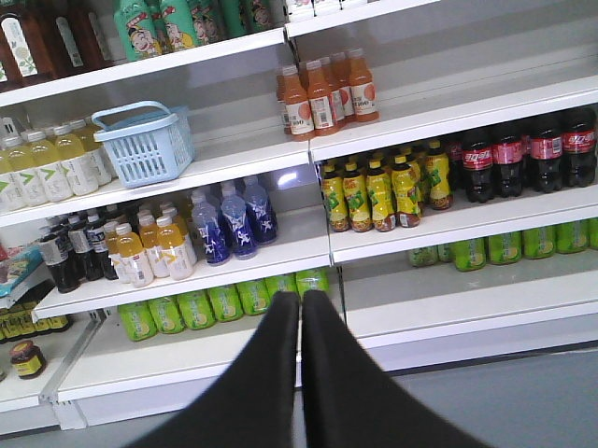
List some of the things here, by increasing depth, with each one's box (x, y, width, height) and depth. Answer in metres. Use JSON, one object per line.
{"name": "green bottle", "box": [114, 0, 49, 62], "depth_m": 1.074}
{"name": "light blue basket", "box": [92, 101, 103, 87], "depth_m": 1.139}
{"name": "yellow bottle", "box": [2, 136, 46, 70], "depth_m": 1.199}
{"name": "orange juice bottle", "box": [306, 61, 33, 75], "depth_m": 1.223}
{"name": "orange juice bottle", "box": [282, 65, 34, 76], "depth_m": 1.225}
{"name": "orange juice bottle", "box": [348, 49, 31, 73], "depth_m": 1.276}
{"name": "orange juice bottle", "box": [320, 56, 26, 72], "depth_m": 1.280}
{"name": "yellow bottle", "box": [116, 223, 38, 64], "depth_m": 1.289}
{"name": "orange juice bottle", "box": [331, 52, 25, 70], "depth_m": 1.304}
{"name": "green can", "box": [556, 220, 33, 34], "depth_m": 1.408}
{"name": "green can", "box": [522, 226, 34, 33], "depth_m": 1.422}
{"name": "green bottle", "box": [488, 231, 34, 34], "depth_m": 1.434}
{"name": "green can", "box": [451, 238, 35, 34], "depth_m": 1.450}
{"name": "small brown jar", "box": [9, 340, 38, 39], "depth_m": 1.454}
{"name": "green can", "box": [177, 290, 39, 39], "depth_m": 1.484}
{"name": "green can", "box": [148, 296, 37, 38], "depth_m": 1.487}
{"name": "green can", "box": [208, 285, 35, 37], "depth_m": 1.489}
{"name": "green can", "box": [236, 279, 35, 36], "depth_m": 1.494}
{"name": "green can", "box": [118, 301, 39, 41], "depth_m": 1.503}

